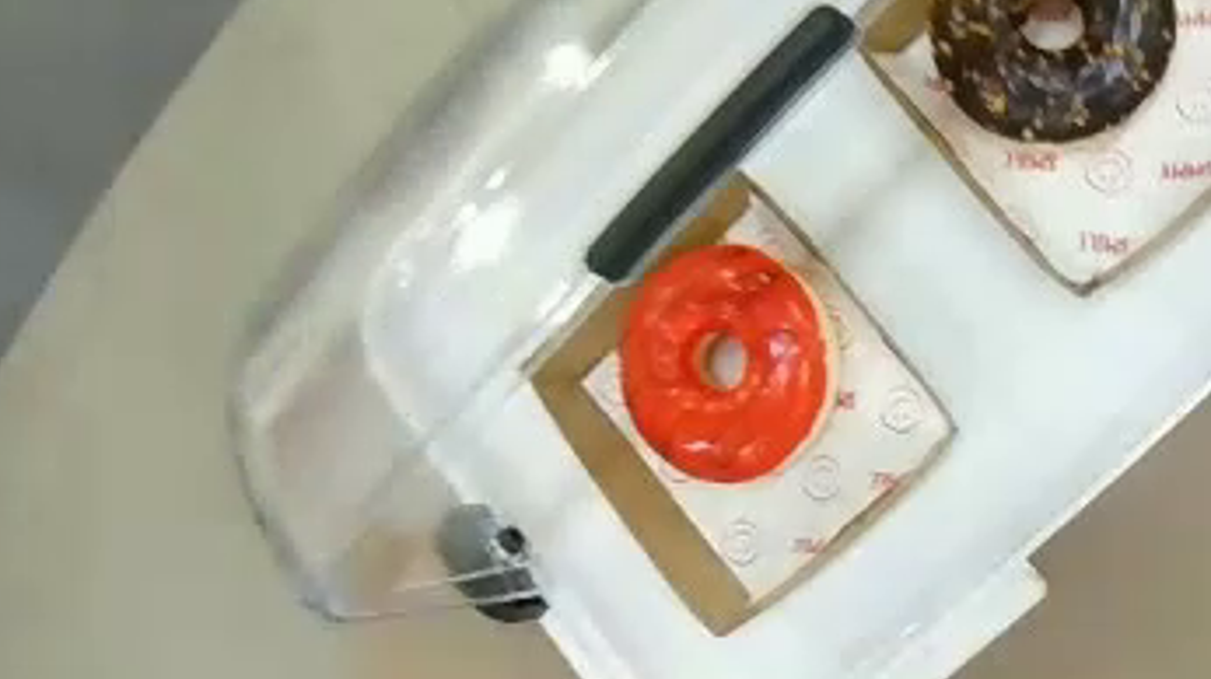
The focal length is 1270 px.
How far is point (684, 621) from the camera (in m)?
0.53
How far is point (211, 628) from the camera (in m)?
1.78
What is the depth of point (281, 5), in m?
1.77
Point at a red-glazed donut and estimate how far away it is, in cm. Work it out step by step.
Position in the image: (726, 292)
Edge pixels: (726, 246), (726, 481)
Apparent size = 481 − 246 = 235 px
Physical size ≈ 9.2 cm
Depth = focal length × physical size / apparent size = 1270 × 9.2 / 235 = 49.7 cm
